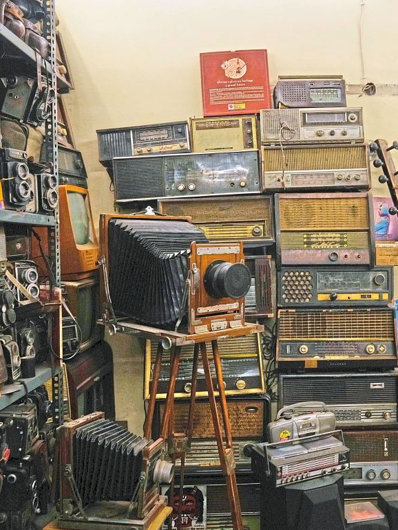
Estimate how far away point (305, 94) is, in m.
2.42
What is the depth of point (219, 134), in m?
2.33
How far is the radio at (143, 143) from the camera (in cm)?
250.9
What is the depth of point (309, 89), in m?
2.42
